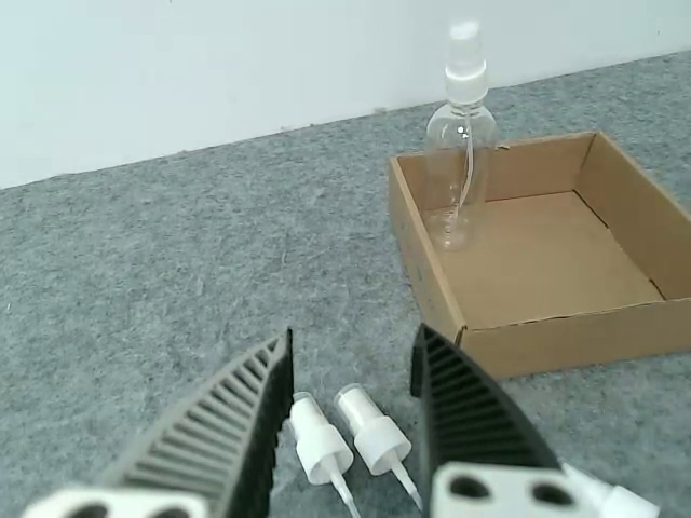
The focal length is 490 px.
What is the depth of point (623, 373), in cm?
27.7
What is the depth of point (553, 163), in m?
0.390
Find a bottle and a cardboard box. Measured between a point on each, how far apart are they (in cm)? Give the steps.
Bottle: pixel (461, 128), depth ~ 31.7 cm
Cardboard box: pixel (572, 277), depth ~ 34.4 cm
Offset across the image ~ 12.9 cm
Depth offset = 34.4 - 31.7 = 2.7 cm
Total distance = sqrt(offset across the image**2 + depth offset**2) = sqrt(12.9**2 + 2.7**2) = 13.2 cm
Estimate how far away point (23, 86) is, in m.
0.459
